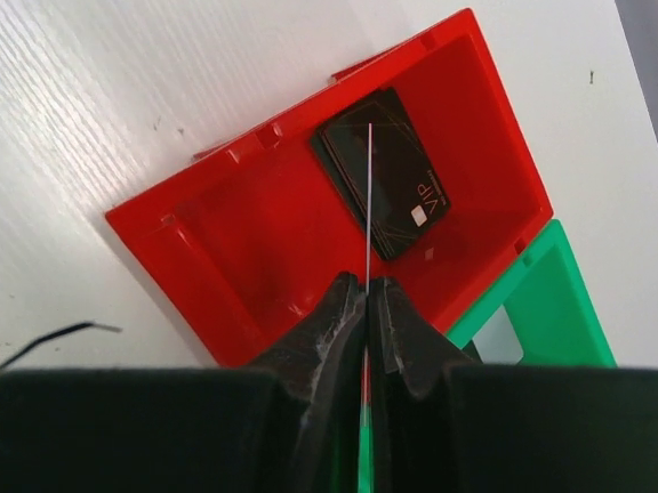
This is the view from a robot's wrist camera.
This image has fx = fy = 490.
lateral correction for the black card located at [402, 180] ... right
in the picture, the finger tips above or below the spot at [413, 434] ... above
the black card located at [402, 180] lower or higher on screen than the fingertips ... higher
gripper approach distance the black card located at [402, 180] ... 4.8 inches
